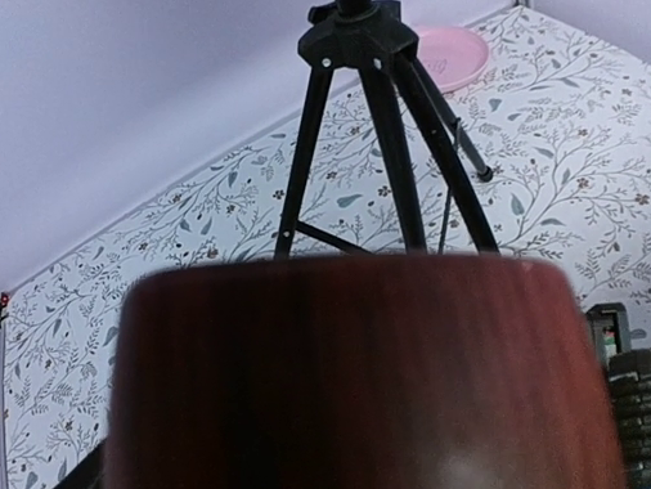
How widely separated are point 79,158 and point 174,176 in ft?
0.52

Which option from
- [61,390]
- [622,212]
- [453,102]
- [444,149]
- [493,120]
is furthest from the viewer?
[453,102]

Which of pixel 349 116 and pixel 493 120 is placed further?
pixel 349 116

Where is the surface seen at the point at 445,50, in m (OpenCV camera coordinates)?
(0.205, -0.320, 0.667)

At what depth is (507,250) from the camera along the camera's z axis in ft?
1.43

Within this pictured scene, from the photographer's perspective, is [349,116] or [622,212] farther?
[349,116]

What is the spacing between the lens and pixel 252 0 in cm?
55.9

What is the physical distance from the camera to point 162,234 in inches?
23.63

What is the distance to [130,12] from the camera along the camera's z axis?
493 millimetres

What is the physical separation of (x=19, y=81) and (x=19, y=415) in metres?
0.46

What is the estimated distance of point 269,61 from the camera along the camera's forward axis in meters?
0.63

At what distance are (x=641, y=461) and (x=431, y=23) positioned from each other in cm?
79.1

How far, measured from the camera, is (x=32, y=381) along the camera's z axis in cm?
50.0

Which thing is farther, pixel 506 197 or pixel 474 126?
pixel 474 126

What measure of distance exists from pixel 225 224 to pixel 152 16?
0.31 metres

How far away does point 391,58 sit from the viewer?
0.652ft

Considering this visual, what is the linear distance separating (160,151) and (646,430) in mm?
684

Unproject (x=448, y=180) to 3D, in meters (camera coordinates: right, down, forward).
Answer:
(0.068, -0.035, 0.236)

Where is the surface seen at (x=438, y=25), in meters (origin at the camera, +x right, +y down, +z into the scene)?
(0.213, -0.399, 0.722)

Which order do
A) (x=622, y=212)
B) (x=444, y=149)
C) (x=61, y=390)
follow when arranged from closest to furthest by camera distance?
(x=444, y=149) → (x=622, y=212) → (x=61, y=390)

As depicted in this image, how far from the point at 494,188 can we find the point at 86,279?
1.896ft

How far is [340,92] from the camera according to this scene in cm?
68.8

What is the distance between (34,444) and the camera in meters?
0.44
